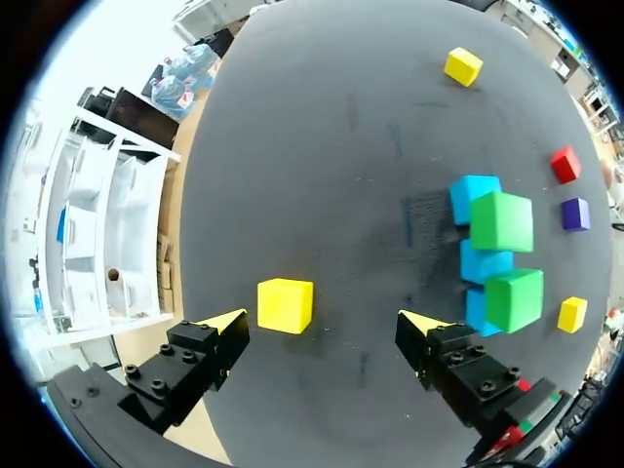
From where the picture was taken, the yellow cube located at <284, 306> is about 12.0 cm away.
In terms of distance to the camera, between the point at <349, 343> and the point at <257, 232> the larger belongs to the point at <257, 232>.
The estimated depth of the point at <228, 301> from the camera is 16.1 cm.
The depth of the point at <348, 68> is 15.7 cm.
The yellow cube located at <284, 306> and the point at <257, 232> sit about 6.7 cm from each other.
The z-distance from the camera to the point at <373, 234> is 14.2 cm.
